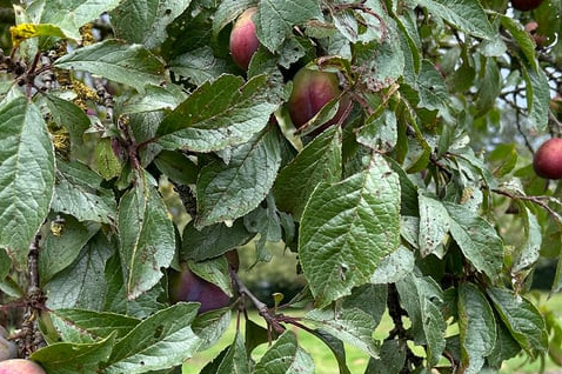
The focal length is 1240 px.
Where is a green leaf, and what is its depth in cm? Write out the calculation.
Position in the image: (14, 175)
Edge pixels: (14, 259), (18, 98)
Size in pixels = sqrt((18 - 14)^2 + (259 - 98)^2) = 161 px
Physical size: about 7.3 cm
Depth = focal length * physical size / size in pixels = 1240 * 7.3 / 161 = 56.2 cm
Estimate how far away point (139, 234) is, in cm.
62.5
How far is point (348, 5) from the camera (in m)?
0.67
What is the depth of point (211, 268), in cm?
68.6
